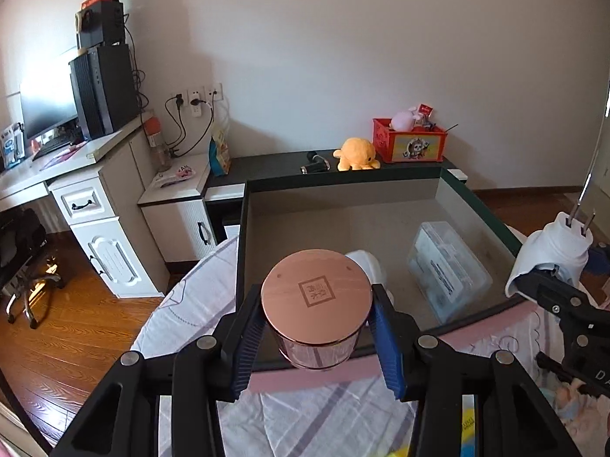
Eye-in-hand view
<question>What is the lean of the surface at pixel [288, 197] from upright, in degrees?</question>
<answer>10</answer>
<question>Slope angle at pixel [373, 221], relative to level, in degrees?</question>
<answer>2</answer>
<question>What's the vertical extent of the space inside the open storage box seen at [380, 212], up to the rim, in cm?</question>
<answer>4.9</answer>
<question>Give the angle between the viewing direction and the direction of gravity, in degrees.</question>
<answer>52</answer>
